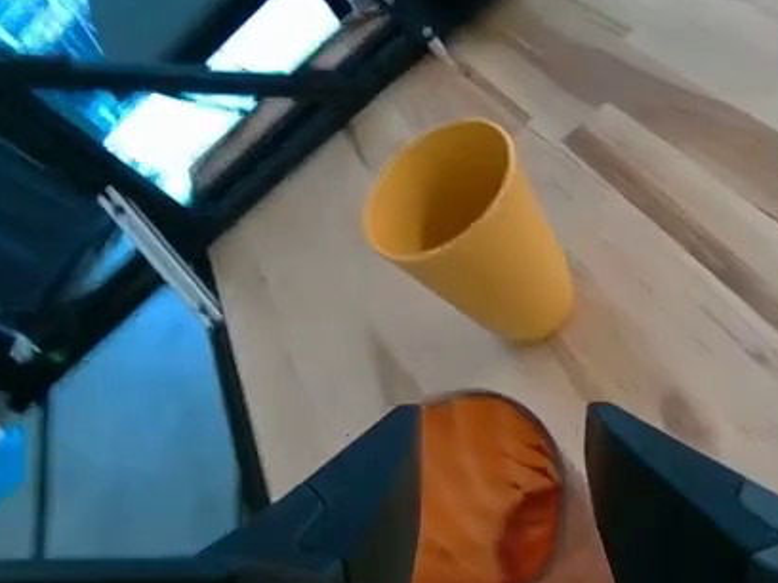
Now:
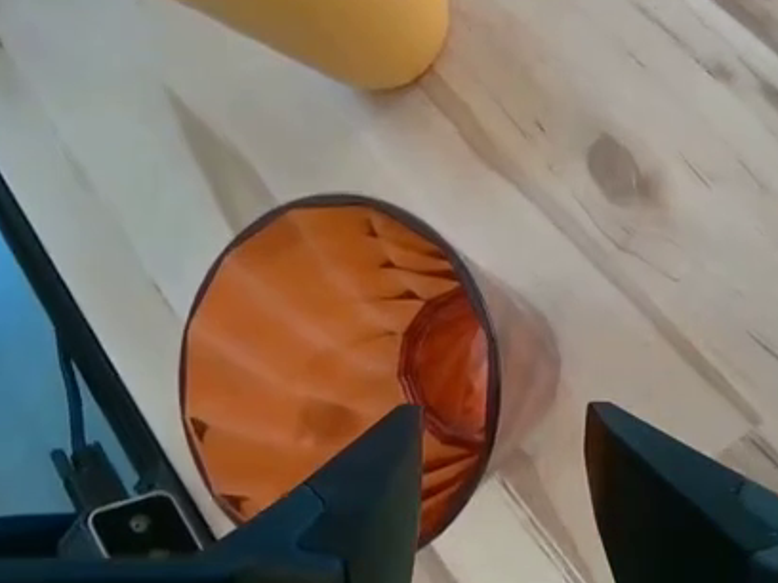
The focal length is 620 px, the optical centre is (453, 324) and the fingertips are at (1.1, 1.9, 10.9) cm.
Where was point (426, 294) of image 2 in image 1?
[525, 486]
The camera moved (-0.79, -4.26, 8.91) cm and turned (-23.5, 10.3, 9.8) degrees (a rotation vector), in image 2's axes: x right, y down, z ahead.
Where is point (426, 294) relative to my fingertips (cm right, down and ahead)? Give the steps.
Match in image 1: (525, 486)
Lens distortion: small
Corrected for the turn = (525, 486) rotated by (23.5, -10.3, -9.8) degrees = (416, 223)
Disparity in y = 223 - 294 = -71 px
Pixels from centre = 223 - 324 = -101 px
Depth = (focal length × move down - pixels from centre × move ahead) / disparity = (620 × (-4.26) - (-101) × 8.91) / (-71) = (-2641.2 - (-899.91)) / (-71) = -1741.29 / (-71) = 24.5 cm
Right of the camera = (x - centre x) × depth / focal length = (426 - 453) × 24.5 / 620 = -1.1 cm
Down from the camera = (y - centre y) × depth / focal length = (294 - 324) × 24.5 / 620 = -1.2 cm
From the fingertips = (right, down, depth) - fingertips = (-1.1, -1.2, 24.5) - (1.1, 1.9, 10.9) = (-2.2, -3.1, 13.6) cm
Would the fingertips close on that exact spot? no
